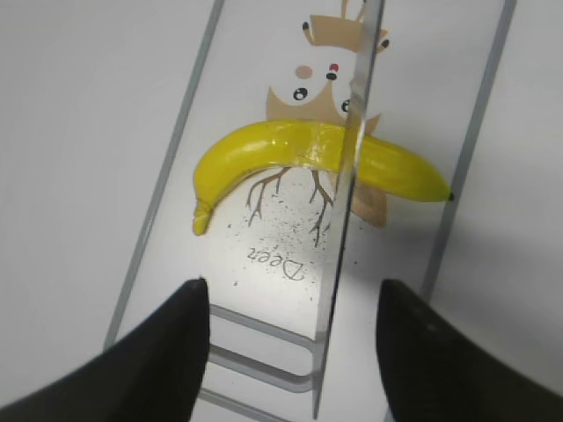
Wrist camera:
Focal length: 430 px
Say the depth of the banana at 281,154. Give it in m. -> Roughly 0.299 m.
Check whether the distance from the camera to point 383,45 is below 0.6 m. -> Yes.
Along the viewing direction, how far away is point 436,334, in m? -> Roughly 0.088 m.
